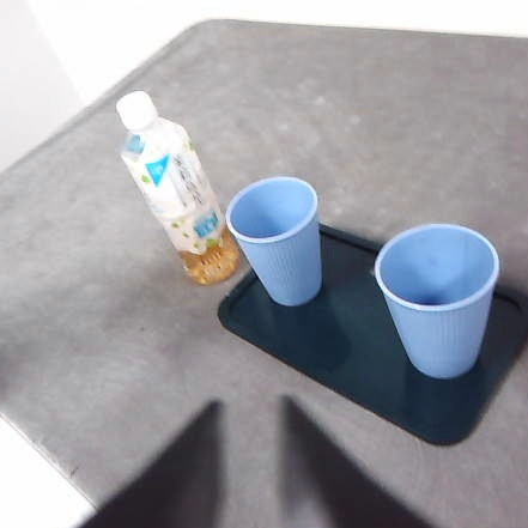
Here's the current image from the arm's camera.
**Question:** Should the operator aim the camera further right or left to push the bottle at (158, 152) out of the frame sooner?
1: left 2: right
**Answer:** 2

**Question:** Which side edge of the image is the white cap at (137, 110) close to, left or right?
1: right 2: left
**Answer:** 2

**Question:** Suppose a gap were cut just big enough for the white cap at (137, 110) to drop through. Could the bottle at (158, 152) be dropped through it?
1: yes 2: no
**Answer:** 2

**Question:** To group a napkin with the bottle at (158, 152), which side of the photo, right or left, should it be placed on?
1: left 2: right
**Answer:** 1

